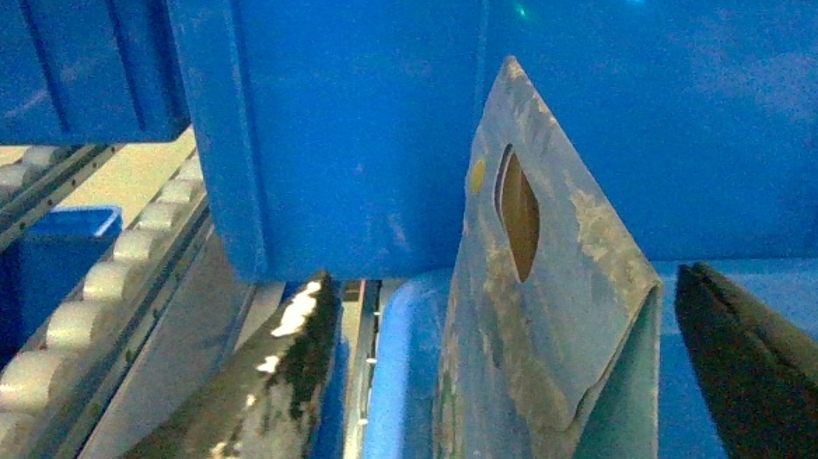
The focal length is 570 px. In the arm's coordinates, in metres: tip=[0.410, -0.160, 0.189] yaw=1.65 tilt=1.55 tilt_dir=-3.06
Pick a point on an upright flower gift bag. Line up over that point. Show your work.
Upright flower gift bag: at (539, 290)
Spot straight below the gripper: (492, 433)
Offset right in the image ~ 0.009 m
Offset up in the image ~ 0.012 m
Image right, in the arm's axes = (cos(yaw), sin(yaw)) = (cos(1.65), sin(1.65)) = (-0.079, 0.997)
Image up, in the arm's axes = (-sin(yaw), cos(yaw)) = (-0.997, -0.079)
Move = offset right * image right + offset up * image up = 0.009 * (-0.079, 0.997) + 0.012 * (-0.997, -0.079) = (-0.013, 0.008) m
Goal = tip + move = (0.410, -0.160) + (-0.013, 0.008) = (0.397, -0.152) m
Length of the move = sqrt((-0.013)**2 + 0.008**2) = 0.015 m
Lined up before moving (within 0.02 m)? 0.015 < 0.02, so yes
